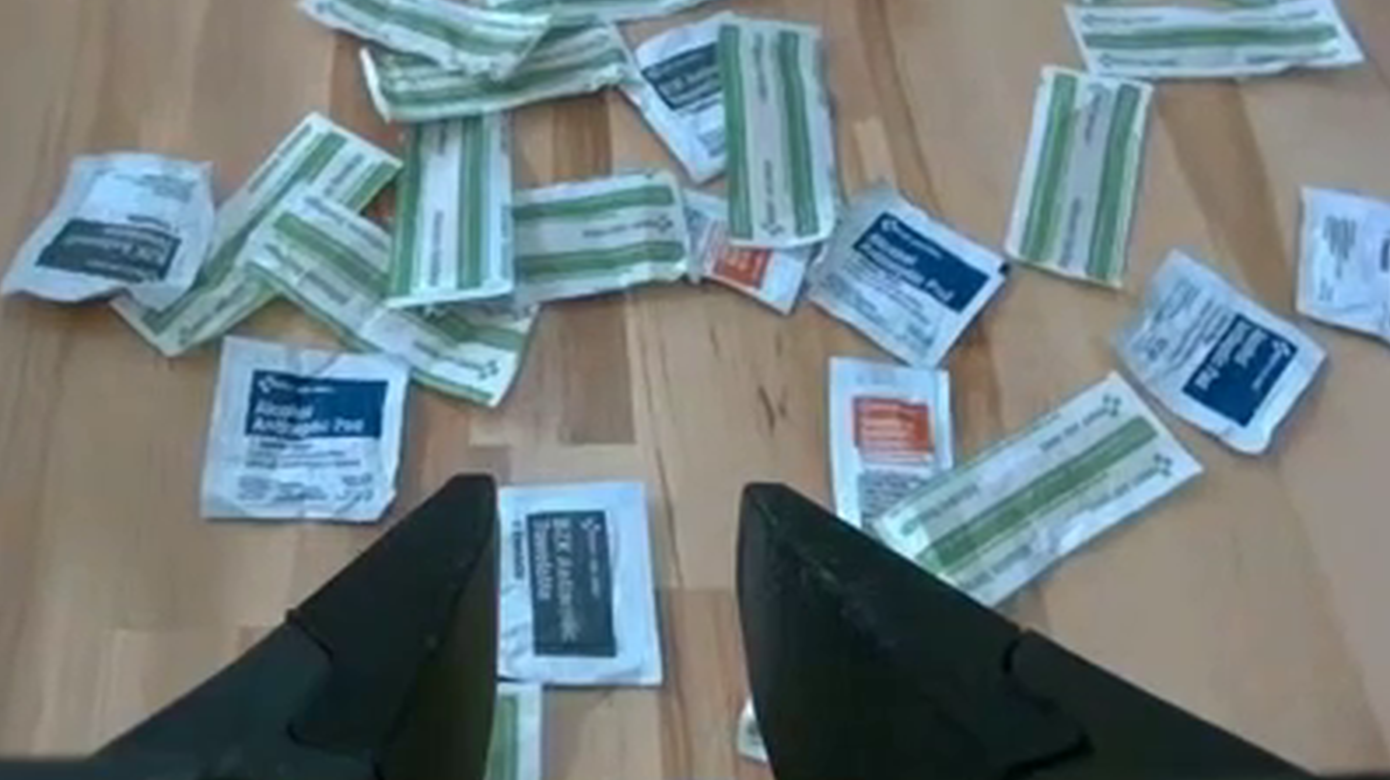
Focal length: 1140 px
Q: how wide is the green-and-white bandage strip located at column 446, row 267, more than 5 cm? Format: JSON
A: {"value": false}
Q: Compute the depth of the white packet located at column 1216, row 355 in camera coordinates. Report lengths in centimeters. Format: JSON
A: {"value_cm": 32.0}
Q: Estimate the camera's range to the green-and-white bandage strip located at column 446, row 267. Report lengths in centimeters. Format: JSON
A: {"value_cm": 31.4}
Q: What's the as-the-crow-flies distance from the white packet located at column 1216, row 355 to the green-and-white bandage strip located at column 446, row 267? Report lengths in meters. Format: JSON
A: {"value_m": 0.220}
